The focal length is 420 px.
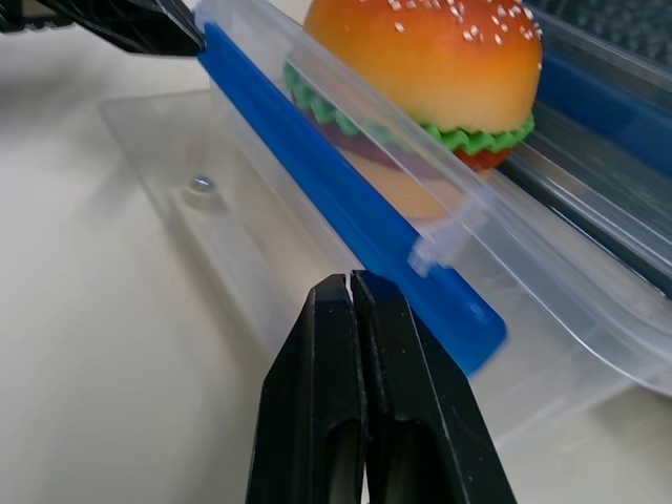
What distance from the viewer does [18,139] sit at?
226 mm

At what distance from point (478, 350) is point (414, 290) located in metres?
0.020

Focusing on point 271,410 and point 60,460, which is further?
point 60,460

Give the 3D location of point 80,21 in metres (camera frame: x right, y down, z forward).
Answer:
(-0.097, -0.089, 0.158)

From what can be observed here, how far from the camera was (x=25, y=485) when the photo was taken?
12.6cm

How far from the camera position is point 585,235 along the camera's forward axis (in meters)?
0.191

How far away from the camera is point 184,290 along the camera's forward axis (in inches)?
7.06

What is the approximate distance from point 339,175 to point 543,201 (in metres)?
0.132

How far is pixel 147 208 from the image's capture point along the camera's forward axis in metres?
0.208

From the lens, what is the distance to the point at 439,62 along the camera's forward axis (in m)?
0.139

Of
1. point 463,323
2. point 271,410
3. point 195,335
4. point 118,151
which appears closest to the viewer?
point 271,410

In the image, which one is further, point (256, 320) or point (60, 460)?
point (256, 320)

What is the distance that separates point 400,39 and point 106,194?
0.161 m

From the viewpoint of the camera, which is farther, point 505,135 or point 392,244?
point 505,135

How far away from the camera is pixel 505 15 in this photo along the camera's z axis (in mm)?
147

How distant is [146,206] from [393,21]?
0.475 ft

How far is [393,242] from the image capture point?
110 mm

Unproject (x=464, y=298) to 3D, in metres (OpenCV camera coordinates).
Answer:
(0.031, 0.011, 0.097)

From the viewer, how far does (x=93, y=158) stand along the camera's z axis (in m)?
0.226

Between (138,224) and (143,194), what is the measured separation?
2.1 cm

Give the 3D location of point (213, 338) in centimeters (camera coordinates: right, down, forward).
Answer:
(-4.7, 3.5, 16.7)

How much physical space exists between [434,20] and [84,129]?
0.207 metres

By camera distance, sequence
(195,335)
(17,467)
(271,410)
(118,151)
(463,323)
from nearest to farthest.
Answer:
1. (271,410)
2. (463,323)
3. (17,467)
4. (195,335)
5. (118,151)
